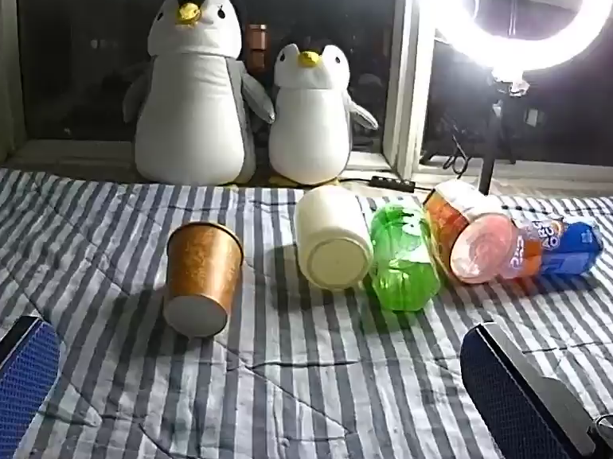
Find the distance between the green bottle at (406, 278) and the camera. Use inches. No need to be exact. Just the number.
17
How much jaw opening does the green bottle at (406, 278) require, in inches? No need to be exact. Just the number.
2
